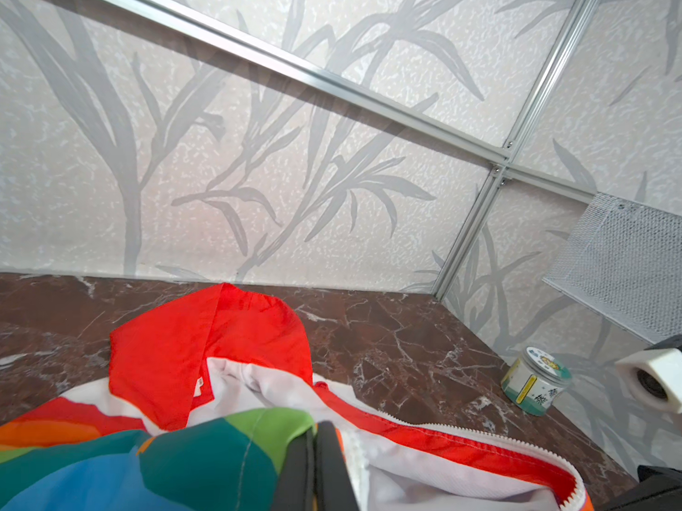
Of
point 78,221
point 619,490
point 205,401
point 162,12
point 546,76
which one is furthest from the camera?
point 546,76

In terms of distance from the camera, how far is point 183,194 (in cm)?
53.7

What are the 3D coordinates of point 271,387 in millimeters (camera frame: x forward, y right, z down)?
(385, -89, 157)

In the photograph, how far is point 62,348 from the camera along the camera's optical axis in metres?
0.360

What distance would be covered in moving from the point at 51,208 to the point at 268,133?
36.7 cm

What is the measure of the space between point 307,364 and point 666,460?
0.645m

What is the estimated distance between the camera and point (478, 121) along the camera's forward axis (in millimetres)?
772

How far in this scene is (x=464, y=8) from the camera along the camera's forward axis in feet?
2.076

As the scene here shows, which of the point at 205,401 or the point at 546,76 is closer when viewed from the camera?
the point at 205,401

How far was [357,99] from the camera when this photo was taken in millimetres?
574

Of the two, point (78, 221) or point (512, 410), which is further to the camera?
point (512, 410)

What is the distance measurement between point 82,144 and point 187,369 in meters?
0.354

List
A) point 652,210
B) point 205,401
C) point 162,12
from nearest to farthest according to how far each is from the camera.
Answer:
point 205,401, point 162,12, point 652,210

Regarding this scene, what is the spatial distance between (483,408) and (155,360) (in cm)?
53.2

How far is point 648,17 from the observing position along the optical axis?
66.3cm

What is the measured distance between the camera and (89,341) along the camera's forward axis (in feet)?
1.258

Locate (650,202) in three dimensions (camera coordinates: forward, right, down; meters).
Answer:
(0.634, 0.573, -0.092)

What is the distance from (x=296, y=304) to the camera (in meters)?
0.631

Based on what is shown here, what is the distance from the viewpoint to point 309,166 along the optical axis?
628 millimetres

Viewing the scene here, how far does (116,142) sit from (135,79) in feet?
0.300

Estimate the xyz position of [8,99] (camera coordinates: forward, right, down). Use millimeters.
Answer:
(381, -442, -194)

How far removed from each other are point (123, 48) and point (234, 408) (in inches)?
18.89

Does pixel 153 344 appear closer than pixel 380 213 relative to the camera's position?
Yes
